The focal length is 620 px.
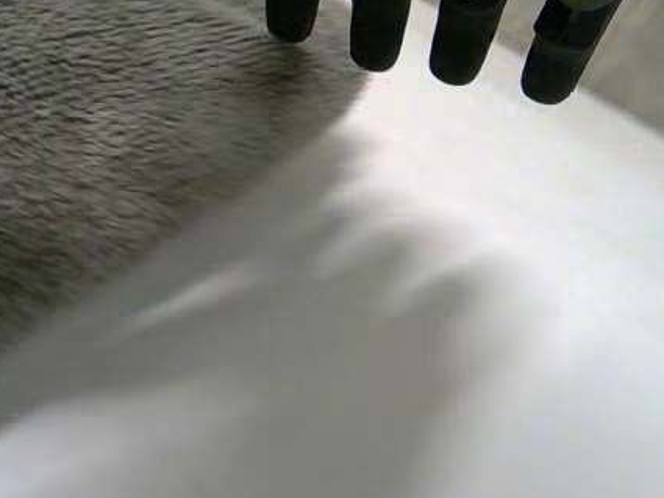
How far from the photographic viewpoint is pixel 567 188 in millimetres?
335

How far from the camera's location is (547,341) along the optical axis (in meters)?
0.209

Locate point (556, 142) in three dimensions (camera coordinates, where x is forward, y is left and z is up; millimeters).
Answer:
(400, -137, 65)

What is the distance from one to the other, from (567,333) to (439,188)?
0.271ft

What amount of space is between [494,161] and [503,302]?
0.411 ft

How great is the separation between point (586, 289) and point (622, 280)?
0.096ft

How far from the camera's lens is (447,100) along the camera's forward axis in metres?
0.380

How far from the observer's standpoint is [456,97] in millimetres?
396

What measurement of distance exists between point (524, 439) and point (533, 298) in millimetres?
71

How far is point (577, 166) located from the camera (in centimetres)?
37.4

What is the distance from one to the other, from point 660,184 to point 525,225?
0.188 m

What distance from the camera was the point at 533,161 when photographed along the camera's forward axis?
0.349m

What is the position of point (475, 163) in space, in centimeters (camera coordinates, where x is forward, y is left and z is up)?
(31.1, -6.9, 4.1)

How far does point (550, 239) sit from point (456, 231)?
5.3cm

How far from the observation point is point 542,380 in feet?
0.628

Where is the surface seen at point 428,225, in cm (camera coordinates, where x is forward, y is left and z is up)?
(23.8, -3.6, 0.9)

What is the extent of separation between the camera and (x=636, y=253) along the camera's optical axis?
0.298 meters

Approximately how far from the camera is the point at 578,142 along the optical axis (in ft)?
1.380
